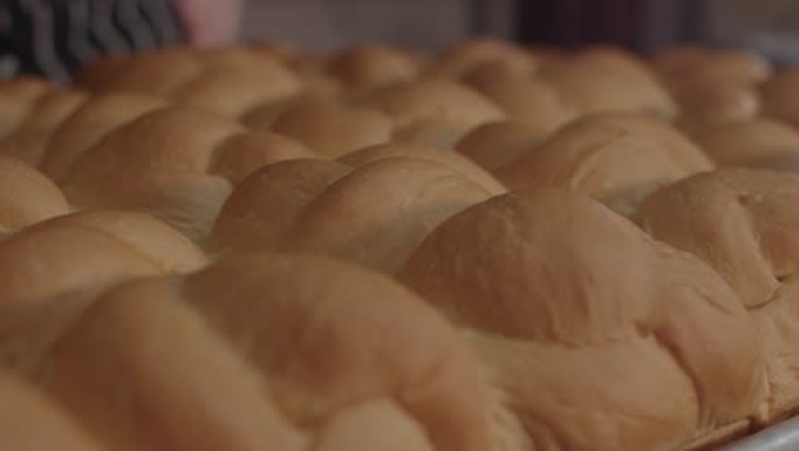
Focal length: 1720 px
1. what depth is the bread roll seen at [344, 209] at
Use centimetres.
Roughly 59.3 centimetres.
